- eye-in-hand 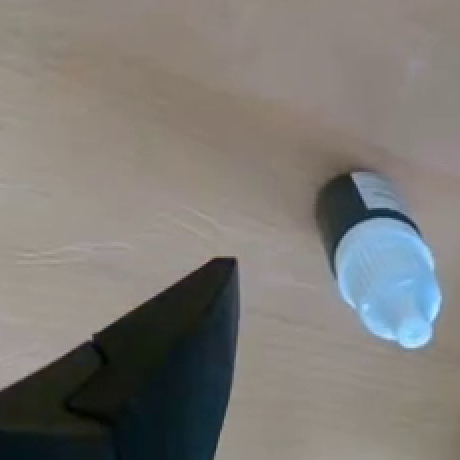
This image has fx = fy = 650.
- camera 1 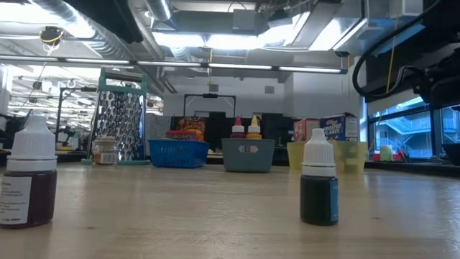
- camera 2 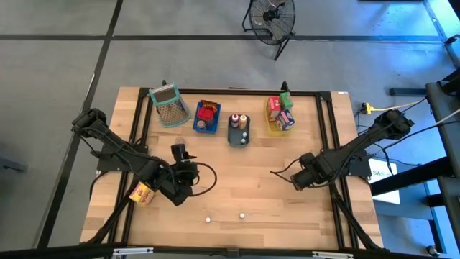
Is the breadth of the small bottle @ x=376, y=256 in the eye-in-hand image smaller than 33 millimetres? Yes
